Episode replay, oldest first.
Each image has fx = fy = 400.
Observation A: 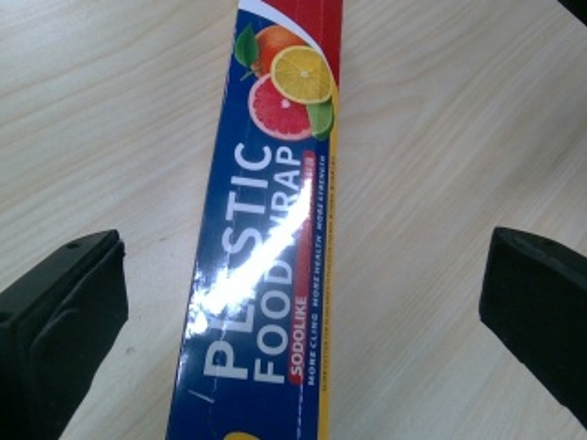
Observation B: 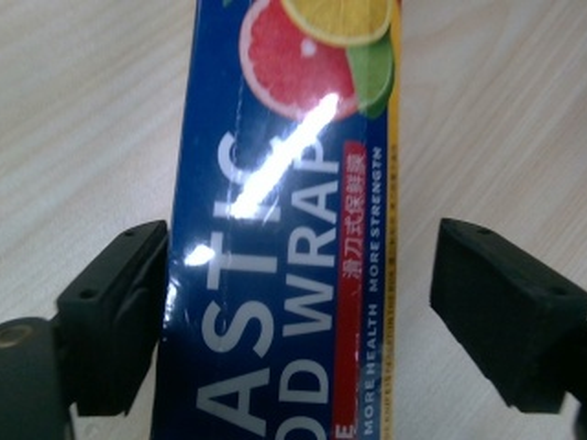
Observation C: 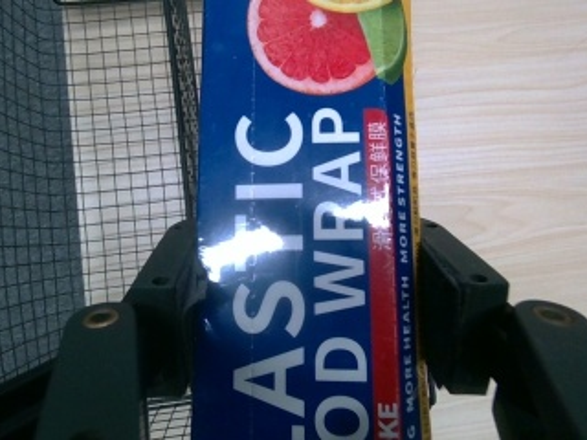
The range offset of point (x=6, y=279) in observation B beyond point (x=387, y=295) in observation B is 28 millimeters.
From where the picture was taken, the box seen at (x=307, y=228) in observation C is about 84 millimeters away.
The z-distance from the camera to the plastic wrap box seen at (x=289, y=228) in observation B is 82 millimeters.
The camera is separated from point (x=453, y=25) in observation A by 300 millimeters.
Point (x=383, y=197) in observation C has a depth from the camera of 85 millimeters.
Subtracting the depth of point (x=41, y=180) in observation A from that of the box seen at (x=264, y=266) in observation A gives -40 millimeters.
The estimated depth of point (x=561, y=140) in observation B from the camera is 174 millimeters.
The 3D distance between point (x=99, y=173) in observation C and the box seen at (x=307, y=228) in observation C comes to 316 millimeters.
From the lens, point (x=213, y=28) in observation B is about 84 millimeters away.
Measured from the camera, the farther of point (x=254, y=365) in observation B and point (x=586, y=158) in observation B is point (x=586, y=158) in observation B.
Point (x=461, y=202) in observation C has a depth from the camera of 385 millimeters.
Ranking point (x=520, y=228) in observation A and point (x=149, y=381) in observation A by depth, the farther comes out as point (x=520, y=228) in observation A.
